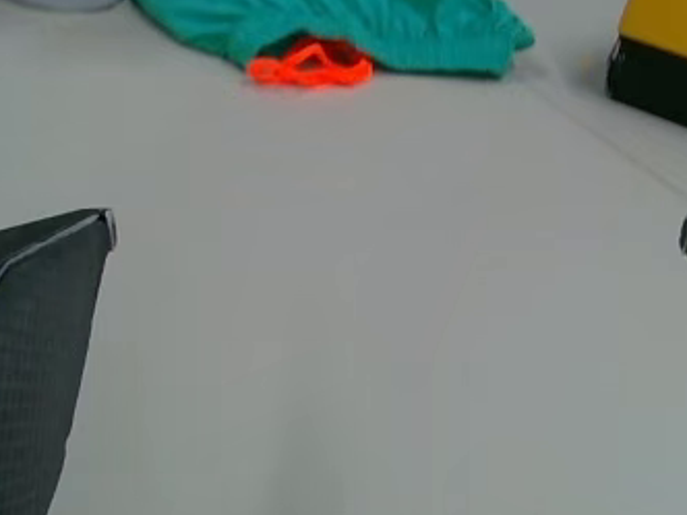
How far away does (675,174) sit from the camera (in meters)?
0.442

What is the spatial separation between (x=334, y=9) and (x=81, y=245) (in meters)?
0.421

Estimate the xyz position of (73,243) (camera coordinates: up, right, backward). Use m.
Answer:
(0.002, -0.030, -0.089)

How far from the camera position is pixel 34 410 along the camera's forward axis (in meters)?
0.079

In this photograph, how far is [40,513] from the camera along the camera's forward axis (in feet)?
0.266

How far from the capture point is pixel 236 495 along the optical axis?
225 millimetres

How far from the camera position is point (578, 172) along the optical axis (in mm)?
423

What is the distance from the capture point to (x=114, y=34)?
0.470 meters

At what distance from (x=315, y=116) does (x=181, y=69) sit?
0.276 feet

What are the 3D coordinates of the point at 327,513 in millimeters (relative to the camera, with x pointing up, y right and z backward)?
(-68, -4, -224)

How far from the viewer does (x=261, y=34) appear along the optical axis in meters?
0.445

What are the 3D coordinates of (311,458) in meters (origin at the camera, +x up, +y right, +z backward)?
(-0.057, -0.009, -0.238)

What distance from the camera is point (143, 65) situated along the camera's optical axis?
0.442 m

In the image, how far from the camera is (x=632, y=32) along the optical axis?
0.492 metres
